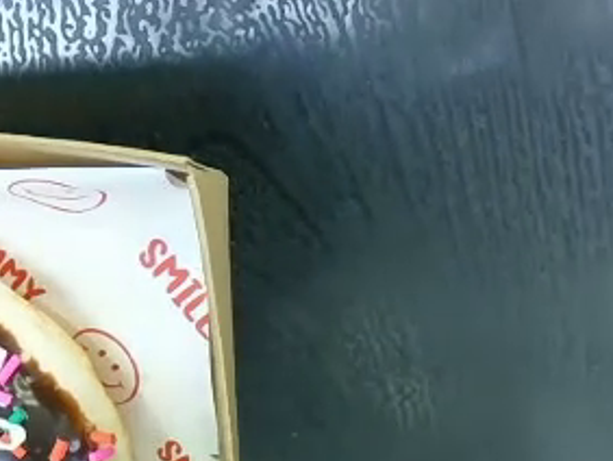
In camera coordinates, the spot at pixel (94, 379) has a depth of 14.1cm.
The spot at pixel (40, 390) has a depth from the camera of 13.5cm.
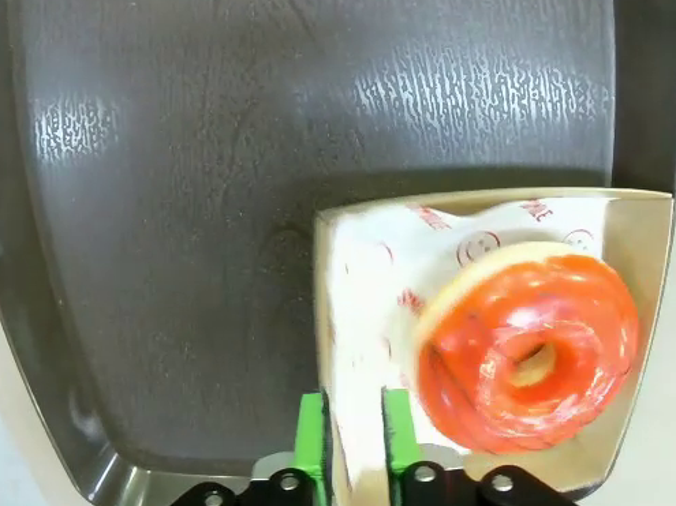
In camera coordinates, the spot at pixel (310, 29) has a depth of 16.7cm.
The spot at pixel (575, 183) has a depth from the camera of 18.2cm.
